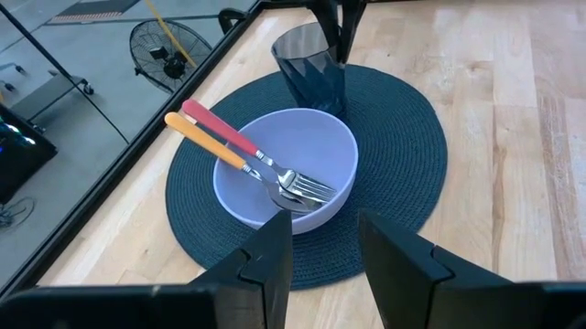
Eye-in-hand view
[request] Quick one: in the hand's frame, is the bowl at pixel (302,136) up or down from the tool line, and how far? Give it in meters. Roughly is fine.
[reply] 0.03 meters down
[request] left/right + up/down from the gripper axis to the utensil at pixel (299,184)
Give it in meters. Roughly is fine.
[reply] 0.01 meters to the left / 0.07 meters down
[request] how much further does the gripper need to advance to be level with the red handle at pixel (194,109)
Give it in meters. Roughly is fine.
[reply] 0.22 meters
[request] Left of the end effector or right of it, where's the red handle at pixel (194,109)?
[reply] left
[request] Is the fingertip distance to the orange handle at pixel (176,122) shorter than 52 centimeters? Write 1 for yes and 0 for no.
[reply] 1
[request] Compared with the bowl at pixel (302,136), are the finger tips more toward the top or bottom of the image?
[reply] bottom
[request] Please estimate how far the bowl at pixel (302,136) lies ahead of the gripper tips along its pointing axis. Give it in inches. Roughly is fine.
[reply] 9 inches
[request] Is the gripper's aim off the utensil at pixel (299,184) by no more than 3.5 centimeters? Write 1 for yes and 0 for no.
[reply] 0
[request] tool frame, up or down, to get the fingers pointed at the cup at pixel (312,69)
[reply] up
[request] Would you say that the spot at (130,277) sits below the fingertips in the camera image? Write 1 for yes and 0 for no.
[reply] 1
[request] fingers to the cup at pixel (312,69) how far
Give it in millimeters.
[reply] 268 millimeters
